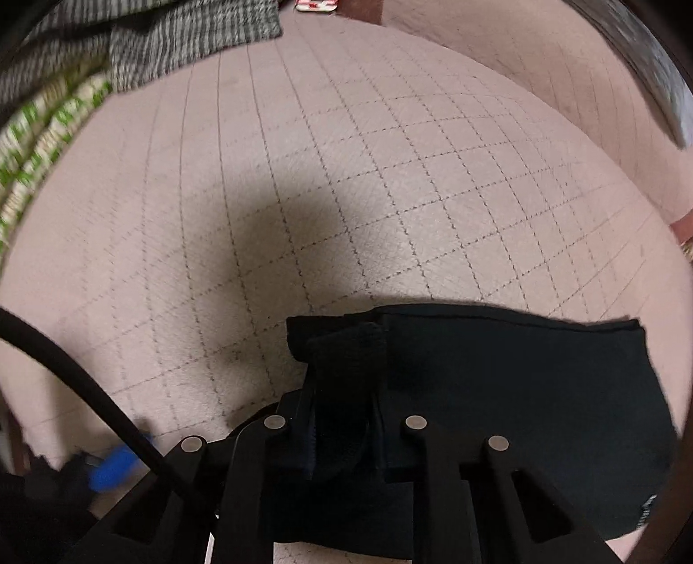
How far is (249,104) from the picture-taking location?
219 millimetres

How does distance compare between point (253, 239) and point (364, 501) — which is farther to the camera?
point (253, 239)

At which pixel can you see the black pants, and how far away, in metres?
(522,392), 0.141 metres

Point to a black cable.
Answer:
(79,379)

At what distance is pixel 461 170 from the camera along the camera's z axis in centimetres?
20.5

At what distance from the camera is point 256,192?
0.19 meters

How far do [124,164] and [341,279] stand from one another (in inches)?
10.44

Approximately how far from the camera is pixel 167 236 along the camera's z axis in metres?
0.18

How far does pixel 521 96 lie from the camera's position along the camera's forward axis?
10.56 inches

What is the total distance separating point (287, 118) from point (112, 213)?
0.616 ft

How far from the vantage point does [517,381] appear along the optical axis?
14.3 cm

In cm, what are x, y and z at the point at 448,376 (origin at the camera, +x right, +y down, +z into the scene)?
(5.8, 5.3, 14.1)

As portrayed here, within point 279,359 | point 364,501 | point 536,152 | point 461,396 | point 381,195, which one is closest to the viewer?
point 364,501

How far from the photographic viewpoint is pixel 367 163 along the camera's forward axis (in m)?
0.20

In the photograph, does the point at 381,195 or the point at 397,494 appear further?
the point at 381,195

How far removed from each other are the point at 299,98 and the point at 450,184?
16.5cm

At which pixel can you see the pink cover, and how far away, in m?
[345, 169], 0.198 m

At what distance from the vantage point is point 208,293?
0.17 metres

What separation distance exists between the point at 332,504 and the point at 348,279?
13.5 cm

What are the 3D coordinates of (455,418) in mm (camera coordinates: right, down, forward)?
(64, 78, 136)
